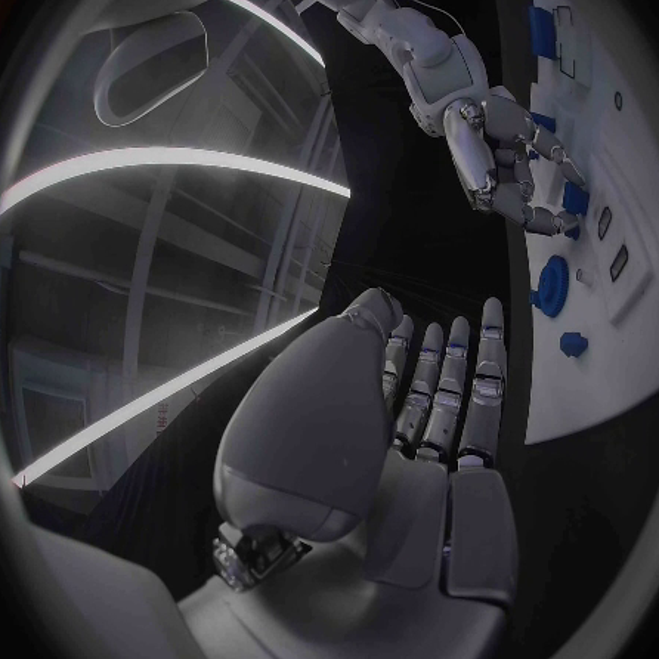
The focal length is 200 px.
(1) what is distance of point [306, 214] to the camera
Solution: 265 cm
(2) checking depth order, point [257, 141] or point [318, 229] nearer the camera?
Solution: point [257, 141]
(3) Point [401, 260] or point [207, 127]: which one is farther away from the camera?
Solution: point [207, 127]
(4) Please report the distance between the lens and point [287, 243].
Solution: 247 cm
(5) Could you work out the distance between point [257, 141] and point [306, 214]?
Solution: 104 cm
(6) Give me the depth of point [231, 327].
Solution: 228 cm
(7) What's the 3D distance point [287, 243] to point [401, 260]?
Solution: 169 cm
